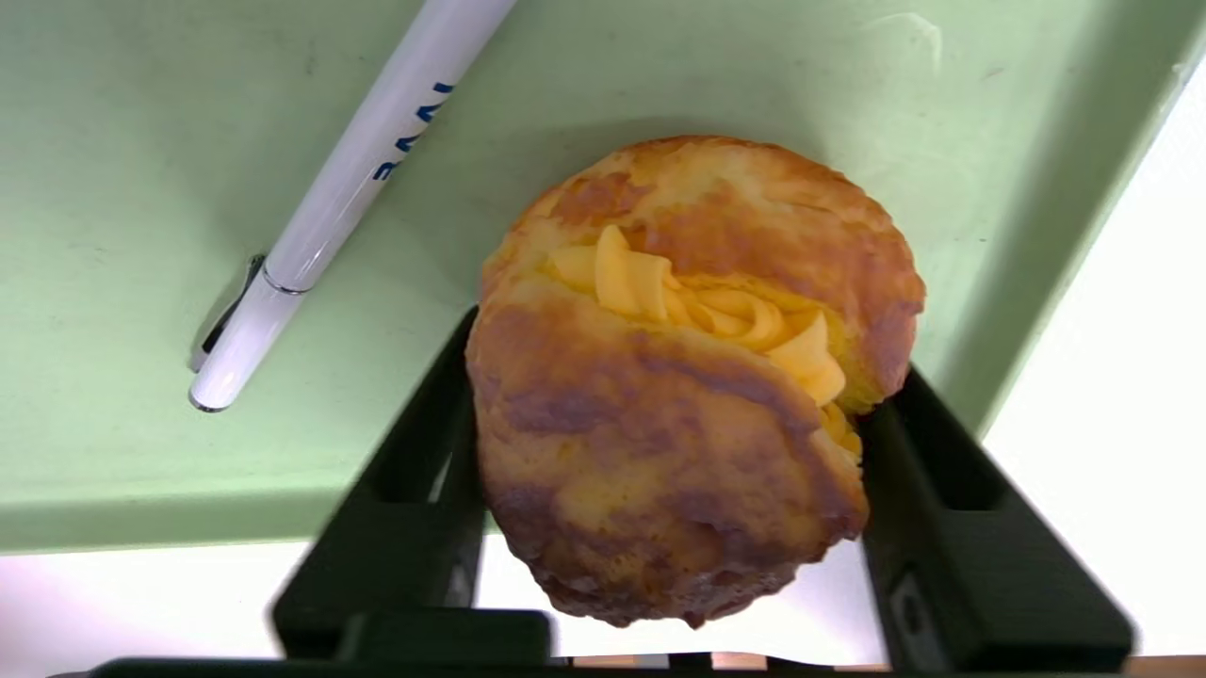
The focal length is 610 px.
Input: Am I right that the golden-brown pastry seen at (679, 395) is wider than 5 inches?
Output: No.
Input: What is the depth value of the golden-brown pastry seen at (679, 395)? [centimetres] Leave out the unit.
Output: 7.5
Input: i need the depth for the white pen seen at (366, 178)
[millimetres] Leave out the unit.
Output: 97
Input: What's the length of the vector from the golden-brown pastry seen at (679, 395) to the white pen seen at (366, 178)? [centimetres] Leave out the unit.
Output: 6.1
